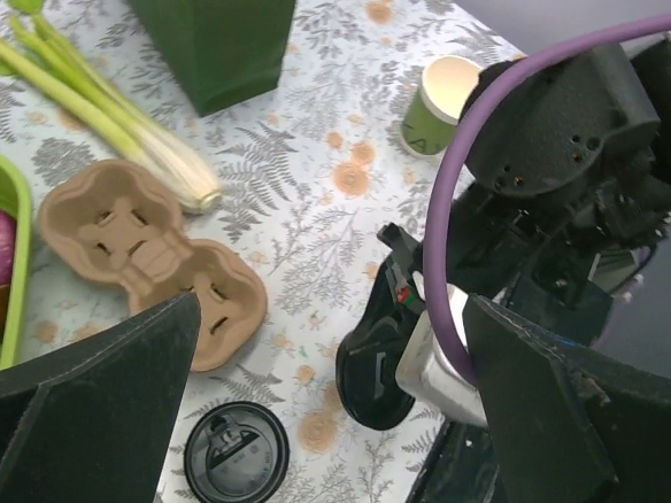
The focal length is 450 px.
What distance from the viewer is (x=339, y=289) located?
50.5cm

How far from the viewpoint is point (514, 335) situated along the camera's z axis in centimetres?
10.7

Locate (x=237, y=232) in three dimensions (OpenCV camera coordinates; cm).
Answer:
(-10.8, -2.1, 49.6)

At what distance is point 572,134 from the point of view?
0.170m

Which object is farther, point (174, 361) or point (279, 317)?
point (279, 317)

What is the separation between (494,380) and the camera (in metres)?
0.120

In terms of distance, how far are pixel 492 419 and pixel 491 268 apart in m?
0.143

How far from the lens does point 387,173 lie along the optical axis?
0.569m

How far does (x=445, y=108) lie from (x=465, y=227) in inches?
10.84

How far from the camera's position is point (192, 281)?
0.437 metres

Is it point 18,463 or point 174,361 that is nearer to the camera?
point 18,463

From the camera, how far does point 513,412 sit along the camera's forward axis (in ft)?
0.356

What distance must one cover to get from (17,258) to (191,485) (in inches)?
9.26

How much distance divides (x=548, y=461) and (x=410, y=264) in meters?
0.162

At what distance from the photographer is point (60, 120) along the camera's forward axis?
0.485 m

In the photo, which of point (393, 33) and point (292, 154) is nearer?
point (292, 154)

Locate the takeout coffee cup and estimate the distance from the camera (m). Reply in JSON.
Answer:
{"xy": [441, 103], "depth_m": 0.486}

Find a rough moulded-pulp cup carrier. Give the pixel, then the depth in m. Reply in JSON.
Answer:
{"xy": [160, 258], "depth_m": 0.397}

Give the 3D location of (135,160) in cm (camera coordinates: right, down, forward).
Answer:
(-20.8, -9.5, 46.5)
